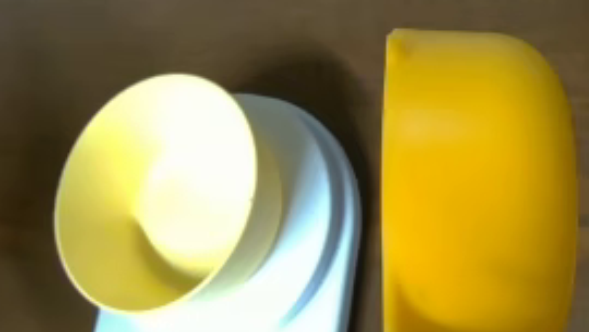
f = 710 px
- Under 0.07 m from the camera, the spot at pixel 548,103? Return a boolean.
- False
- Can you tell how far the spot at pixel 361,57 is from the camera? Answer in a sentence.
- Measured from the camera, the spot at pixel 361,57 is 0.42 m away.
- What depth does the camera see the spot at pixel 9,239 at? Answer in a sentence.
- The range from the camera to the spot at pixel 9,239 is 0.50 m.
